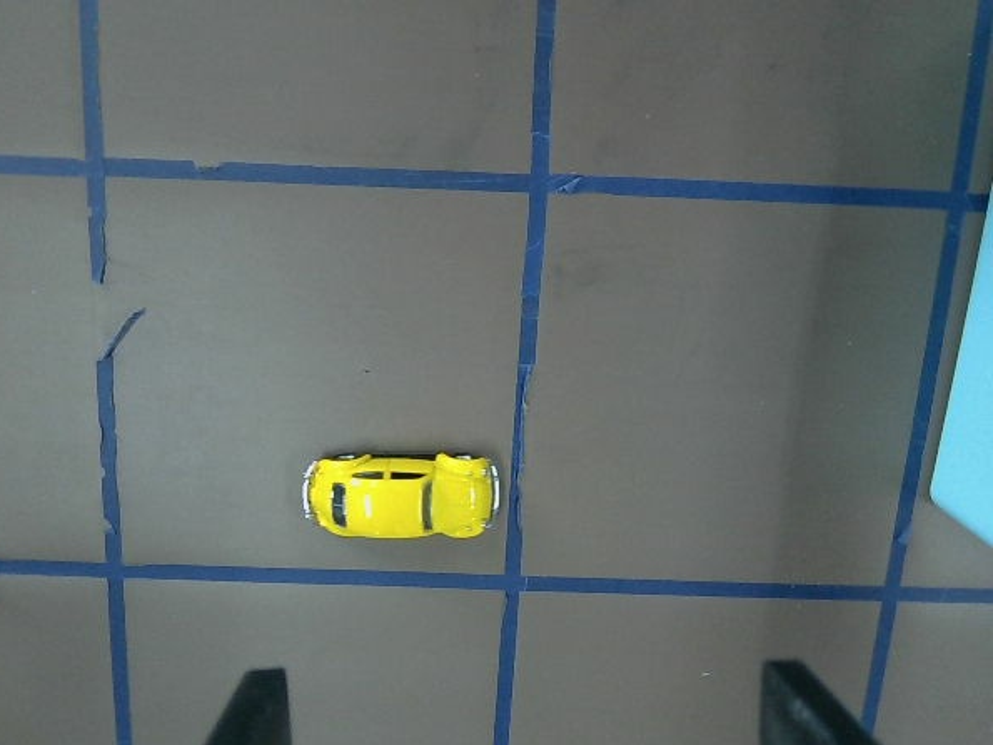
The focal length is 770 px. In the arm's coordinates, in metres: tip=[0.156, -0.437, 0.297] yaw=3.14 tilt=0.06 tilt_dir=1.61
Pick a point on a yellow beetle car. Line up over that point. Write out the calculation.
Yellow beetle car: pixel (398, 496)
Going straight down, the gripper lands at: (483, 422)
Gap right in the picture ≈ -0.048 m
Gap up in the picture ≈ -0.035 m
Picture right, in the arm's axes = (cos(yaw), sin(yaw)) = (cos(3.14), sin(3.14)) = (-1.000, 0.002)
Picture up, in the arm's axes = (-sin(yaw), cos(yaw)) = (-0.002, -1.000)
Move = gap right × picture right + gap up × picture up = -0.048 × (-1.000, 0.002) + (-0.035) × (-0.002, -1.000) = (0.048, 0.035) m
Target = tip + move = (0.156, -0.437) + (0.048, 0.035) = (0.204, -0.402) m
Distance to move = √(0.048² + 0.035²) = 0.059 m
Lined up before the move (within 0.02 m)? 0.059 ≥ 0.02, so no
